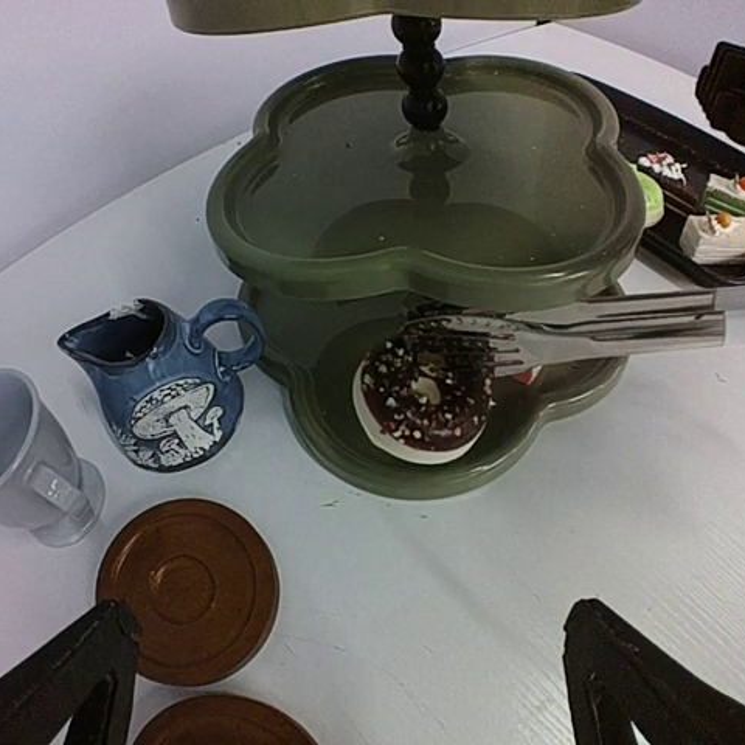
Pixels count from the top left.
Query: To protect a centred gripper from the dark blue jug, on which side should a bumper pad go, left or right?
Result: Left.
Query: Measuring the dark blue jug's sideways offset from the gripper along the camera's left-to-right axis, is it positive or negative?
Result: Negative.
